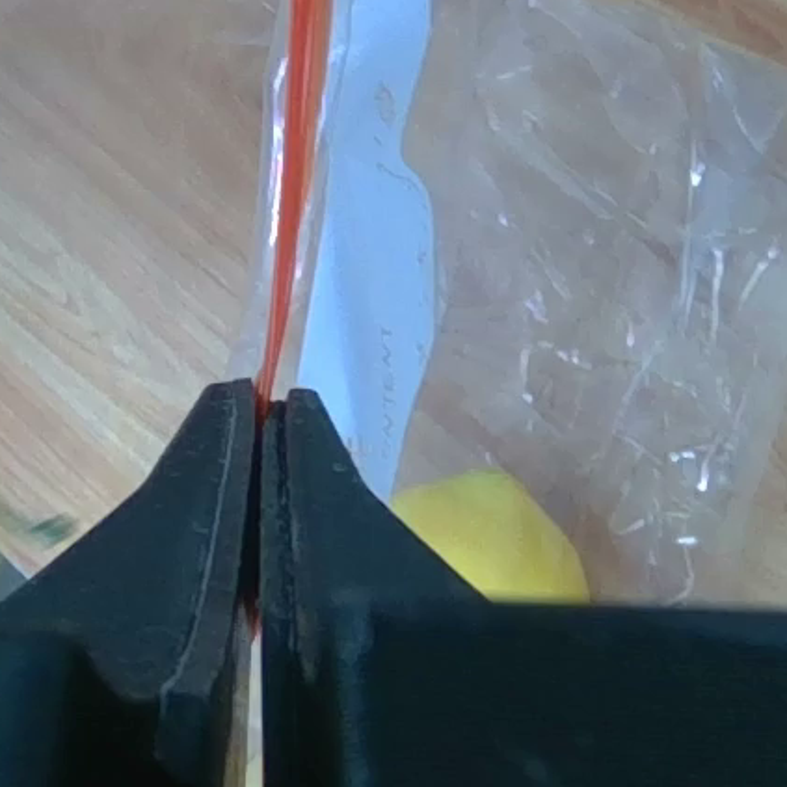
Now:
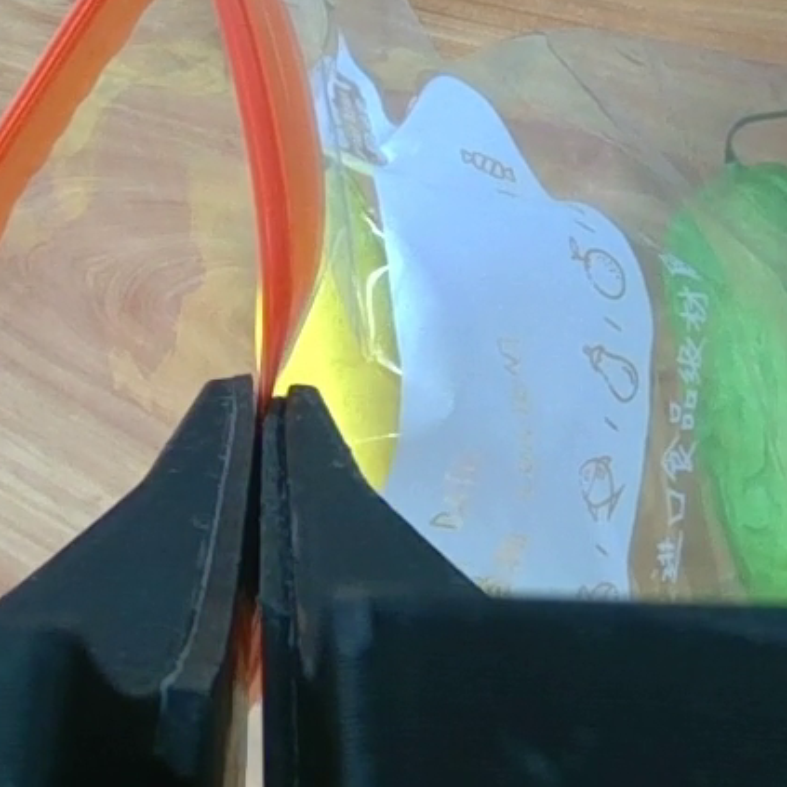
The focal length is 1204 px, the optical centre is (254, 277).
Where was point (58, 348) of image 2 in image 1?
[42, 80]
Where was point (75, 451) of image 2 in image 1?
[37, 193]
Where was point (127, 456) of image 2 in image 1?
[97, 215]
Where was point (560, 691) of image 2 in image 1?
on the gripper
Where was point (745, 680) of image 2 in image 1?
on the gripper
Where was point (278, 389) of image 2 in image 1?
on the gripper
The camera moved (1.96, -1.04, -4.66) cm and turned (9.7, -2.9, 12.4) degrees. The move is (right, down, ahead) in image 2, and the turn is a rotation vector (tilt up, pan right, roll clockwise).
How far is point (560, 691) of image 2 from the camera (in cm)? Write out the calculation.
Same point in image 1: it moves with the camera, so can't triangulate
Estimated depth ≈ 3.3 cm
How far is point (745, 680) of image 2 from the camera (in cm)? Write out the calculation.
Same point in image 1: it moves with the camera, so can't triangulate
Estimated depth ≈ 3.3 cm
